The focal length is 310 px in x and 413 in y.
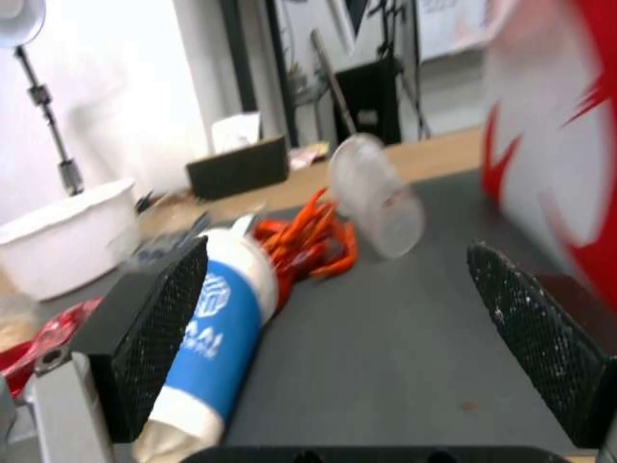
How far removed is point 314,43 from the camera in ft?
8.146

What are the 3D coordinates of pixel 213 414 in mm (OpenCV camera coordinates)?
(-61, 86, 196)

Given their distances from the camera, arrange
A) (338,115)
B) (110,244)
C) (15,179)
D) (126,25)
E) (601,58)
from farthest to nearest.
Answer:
(338,115) → (15,179) → (126,25) → (110,244) → (601,58)

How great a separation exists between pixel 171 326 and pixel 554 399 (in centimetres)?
10.7

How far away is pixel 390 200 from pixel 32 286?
21.04 inches

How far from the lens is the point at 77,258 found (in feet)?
1.570

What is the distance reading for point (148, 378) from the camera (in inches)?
3.24

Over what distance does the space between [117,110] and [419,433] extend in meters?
0.899

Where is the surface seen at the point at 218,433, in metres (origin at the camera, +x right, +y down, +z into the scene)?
(-0.059, 0.096, 0.199)

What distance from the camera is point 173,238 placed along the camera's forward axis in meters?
0.561

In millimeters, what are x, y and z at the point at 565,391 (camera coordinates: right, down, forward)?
(62, 29, 76)

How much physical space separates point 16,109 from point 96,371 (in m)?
1.101

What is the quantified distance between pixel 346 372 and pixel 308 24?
8.498 ft

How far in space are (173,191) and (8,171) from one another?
0.511 meters

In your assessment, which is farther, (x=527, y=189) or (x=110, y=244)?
(x=110, y=244)

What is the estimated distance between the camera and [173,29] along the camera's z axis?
73.2cm

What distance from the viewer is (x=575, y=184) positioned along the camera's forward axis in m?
0.231

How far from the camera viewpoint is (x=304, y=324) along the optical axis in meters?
0.304

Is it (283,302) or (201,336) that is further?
(283,302)

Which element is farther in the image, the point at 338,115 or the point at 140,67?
the point at 338,115

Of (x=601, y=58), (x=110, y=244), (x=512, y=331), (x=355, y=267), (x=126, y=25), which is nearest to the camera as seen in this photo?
(x=512, y=331)

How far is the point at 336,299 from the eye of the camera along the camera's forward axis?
323 mm

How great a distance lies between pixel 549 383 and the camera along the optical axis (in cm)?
8.1
